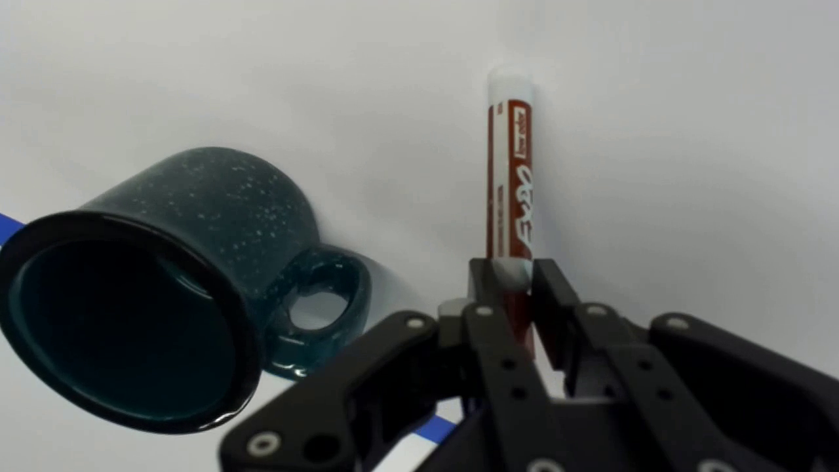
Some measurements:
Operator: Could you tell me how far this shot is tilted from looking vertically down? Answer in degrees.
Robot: 28°
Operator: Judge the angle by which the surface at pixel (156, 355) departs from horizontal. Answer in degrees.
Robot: 86°
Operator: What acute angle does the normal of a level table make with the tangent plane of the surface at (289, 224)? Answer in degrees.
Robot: 1°
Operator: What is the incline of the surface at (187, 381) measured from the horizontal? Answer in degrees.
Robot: 83°
